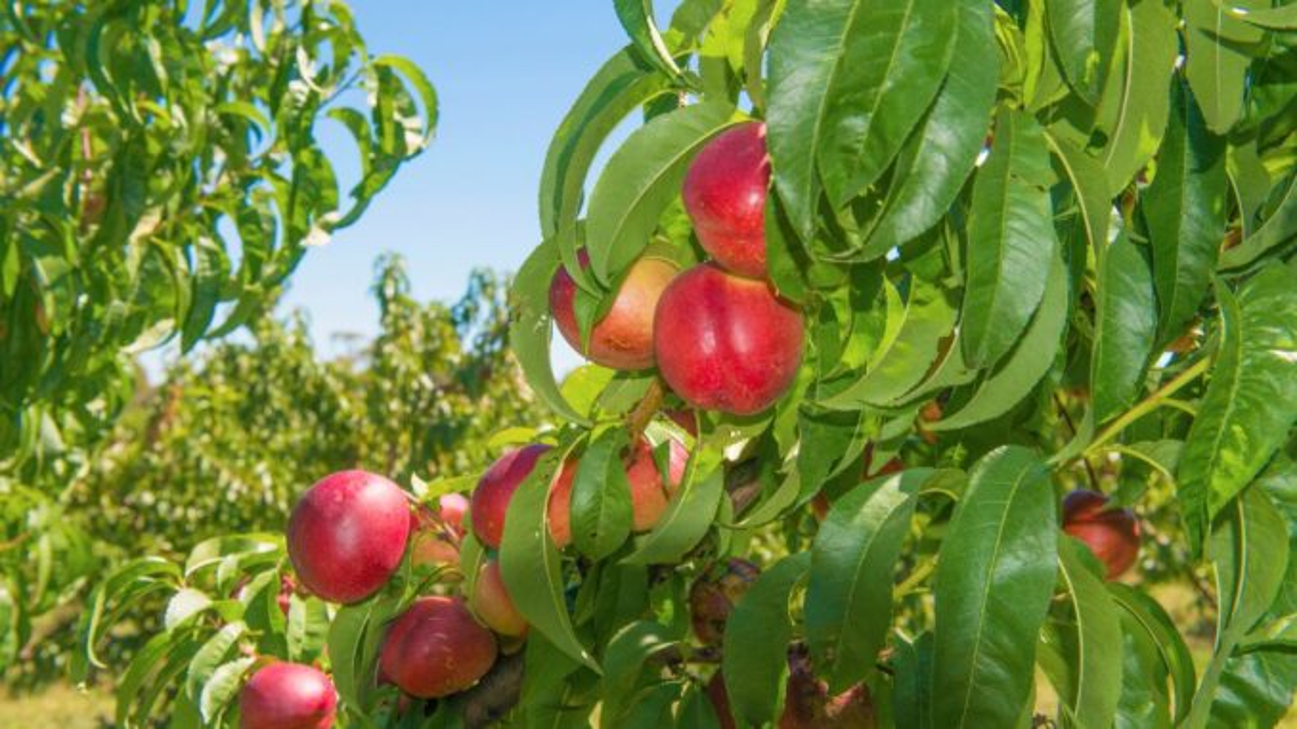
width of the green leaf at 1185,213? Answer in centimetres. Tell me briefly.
Maybe 3.5 cm.
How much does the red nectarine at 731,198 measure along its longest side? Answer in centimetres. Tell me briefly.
Somewhere around 6.2 cm.
